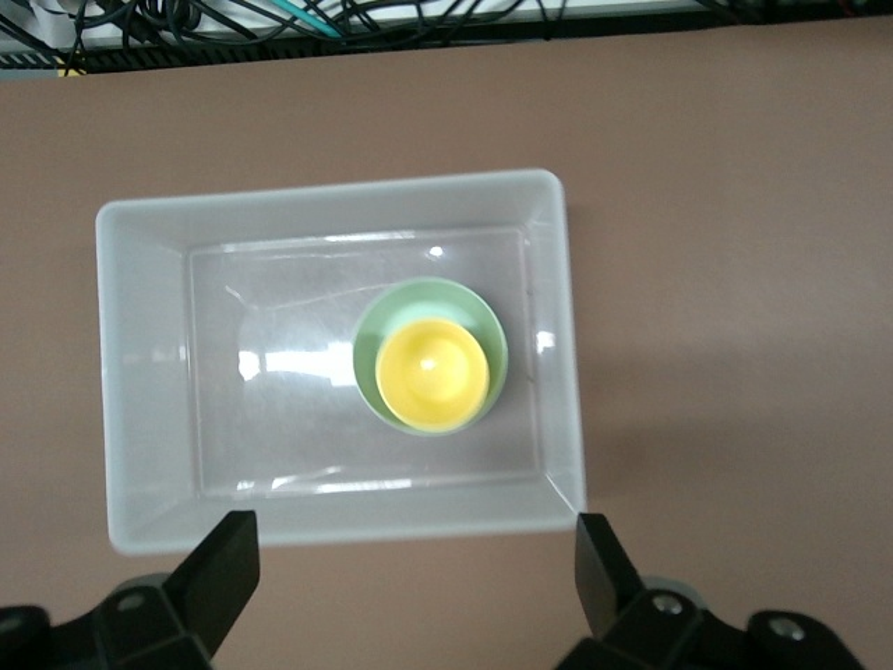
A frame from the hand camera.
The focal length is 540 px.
Measured across, the yellow cup at (433, 370) comes to 7.4 centimeters.
Between the yellow cup at (433, 370) and the green bowl at (410, 300), the distance is 7.6 centimeters.
In camera coordinates, the yellow cup at (433, 370) has a depth of 38.4 centimeters.
